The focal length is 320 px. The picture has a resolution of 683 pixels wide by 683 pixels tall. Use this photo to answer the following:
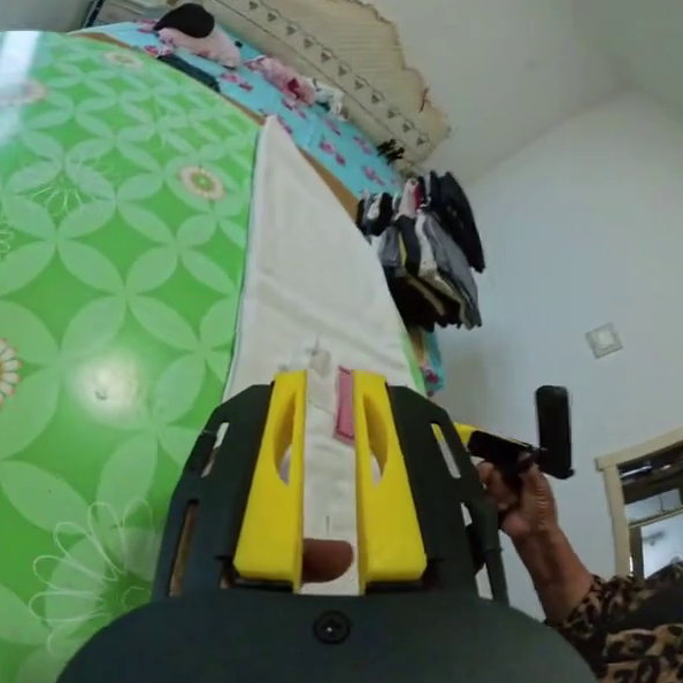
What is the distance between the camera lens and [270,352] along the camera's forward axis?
0.945 feet

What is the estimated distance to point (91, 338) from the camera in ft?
0.585

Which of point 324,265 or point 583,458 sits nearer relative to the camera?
point 324,265

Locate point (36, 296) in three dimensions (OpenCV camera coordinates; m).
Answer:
(-0.205, -0.038, 0.158)

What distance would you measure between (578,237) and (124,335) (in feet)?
7.668

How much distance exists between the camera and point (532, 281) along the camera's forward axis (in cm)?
186.2

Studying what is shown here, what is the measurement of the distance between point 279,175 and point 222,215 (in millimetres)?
163

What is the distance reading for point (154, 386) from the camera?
0.199 metres

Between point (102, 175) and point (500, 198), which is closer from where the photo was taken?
point (102, 175)

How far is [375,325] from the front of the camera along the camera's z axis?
445 millimetres

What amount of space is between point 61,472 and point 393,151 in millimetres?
2715

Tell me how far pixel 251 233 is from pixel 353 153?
5.845ft

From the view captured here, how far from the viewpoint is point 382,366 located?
0.415 metres

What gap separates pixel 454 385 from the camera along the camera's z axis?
6.501 ft

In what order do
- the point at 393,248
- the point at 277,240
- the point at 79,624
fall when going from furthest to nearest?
1. the point at 393,248
2. the point at 277,240
3. the point at 79,624

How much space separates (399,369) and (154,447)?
1.081 ft

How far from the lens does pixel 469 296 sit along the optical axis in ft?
3.758

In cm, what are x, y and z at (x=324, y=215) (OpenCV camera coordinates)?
(-2.4, -19.8, 49.0)

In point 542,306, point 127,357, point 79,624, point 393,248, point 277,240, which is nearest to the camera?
point 79,624

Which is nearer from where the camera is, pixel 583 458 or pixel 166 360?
pixel 166 360

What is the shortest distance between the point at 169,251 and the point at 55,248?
0.100m

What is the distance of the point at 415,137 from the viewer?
7.351ft

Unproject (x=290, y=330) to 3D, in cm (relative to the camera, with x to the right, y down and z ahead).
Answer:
(-5.0, -1.1, 31.7)
